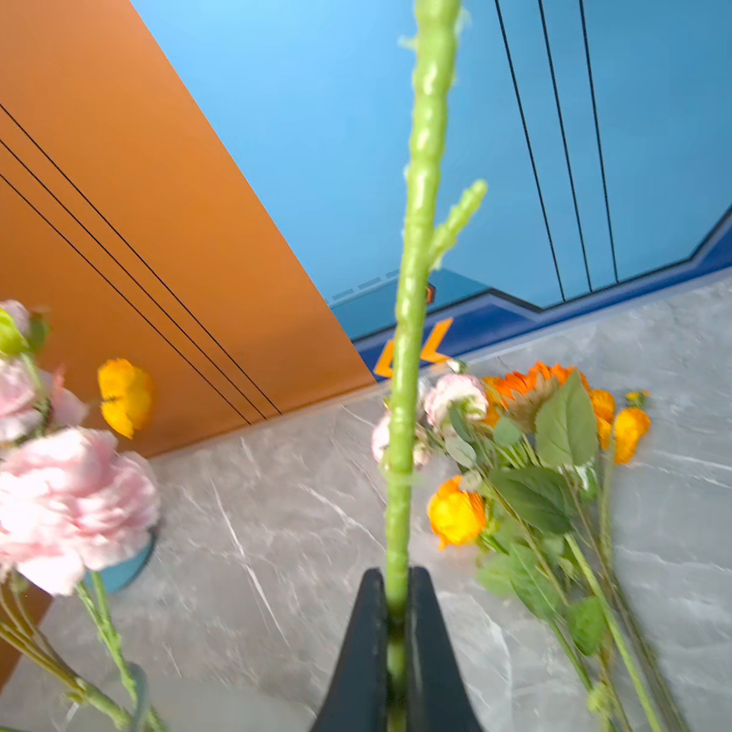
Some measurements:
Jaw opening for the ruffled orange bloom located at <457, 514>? I'd say 5.7cm.
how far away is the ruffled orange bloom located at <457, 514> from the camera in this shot The ruffled orange bloom located at <457, 514> sits about 41.7cm away.
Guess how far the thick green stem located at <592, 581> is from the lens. The depth is 33.5cm.
